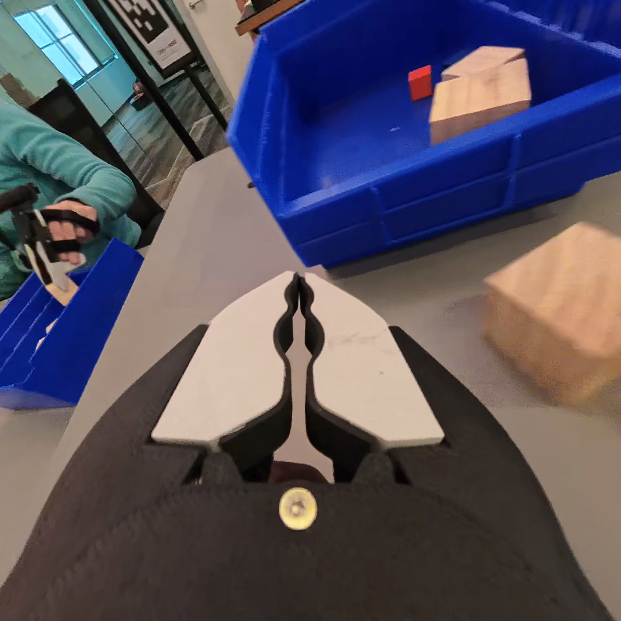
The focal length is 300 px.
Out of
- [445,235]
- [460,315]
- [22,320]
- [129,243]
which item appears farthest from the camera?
[129,243]

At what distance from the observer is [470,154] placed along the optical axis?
0.165m

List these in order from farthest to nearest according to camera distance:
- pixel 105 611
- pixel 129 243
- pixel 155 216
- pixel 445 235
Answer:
pixel 155 216, pixel 129 243, pixel 445 235, pixel 105 611

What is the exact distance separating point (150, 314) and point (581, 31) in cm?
39.7

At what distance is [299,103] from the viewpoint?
38.0 centimetres

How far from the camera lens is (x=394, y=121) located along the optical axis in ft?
0.984

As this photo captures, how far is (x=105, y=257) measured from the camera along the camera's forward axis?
0.499 m

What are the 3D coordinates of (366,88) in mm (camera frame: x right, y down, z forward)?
(68, -280, 369)

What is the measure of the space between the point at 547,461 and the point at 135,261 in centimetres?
63.3

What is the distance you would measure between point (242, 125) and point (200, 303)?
0.173m

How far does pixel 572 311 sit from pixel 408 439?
0.346 feet

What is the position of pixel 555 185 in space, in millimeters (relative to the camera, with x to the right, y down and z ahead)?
(147, -76, 184)

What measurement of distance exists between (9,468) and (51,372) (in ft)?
0.540

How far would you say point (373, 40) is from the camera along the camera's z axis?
33.5 cm

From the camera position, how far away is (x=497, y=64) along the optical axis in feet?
0.700

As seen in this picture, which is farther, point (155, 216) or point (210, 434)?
point (155, 216)

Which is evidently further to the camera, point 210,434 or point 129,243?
point 129,243

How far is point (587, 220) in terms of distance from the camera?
19.7 centimetres

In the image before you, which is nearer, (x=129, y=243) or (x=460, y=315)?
(x=460, y=315)

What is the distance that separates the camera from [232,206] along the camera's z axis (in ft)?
1.280

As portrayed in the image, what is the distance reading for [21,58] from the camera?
420.8 cm

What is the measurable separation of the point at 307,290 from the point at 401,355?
44mm

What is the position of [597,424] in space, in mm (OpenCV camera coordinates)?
(128, 50, 142)
